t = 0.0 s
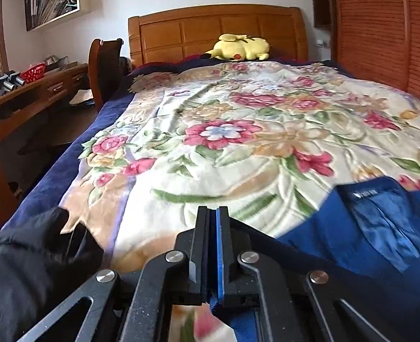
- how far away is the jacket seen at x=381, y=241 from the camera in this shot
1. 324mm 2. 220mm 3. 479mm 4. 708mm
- 2
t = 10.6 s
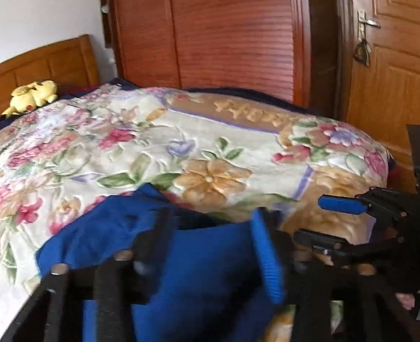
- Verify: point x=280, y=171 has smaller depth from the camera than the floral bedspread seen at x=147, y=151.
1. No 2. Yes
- 2
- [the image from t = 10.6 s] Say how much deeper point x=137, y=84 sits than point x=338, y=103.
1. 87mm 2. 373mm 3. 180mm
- 2
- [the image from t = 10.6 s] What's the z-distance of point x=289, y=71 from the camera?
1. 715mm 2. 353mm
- 1
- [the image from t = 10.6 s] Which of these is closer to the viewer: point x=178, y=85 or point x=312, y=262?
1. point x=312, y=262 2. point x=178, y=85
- 1
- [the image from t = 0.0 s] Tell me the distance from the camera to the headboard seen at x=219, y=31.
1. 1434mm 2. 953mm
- 1
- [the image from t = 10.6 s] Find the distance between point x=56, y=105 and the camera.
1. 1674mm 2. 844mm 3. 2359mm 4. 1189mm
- 4
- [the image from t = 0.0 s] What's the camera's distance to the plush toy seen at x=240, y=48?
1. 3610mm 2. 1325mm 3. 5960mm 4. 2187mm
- 2
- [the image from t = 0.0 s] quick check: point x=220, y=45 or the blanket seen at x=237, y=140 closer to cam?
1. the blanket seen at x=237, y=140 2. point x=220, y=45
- 1
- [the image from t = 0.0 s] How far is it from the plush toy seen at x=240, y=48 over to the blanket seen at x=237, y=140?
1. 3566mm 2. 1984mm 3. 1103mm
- 3
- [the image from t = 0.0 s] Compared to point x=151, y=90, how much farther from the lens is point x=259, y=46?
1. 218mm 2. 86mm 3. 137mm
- 1
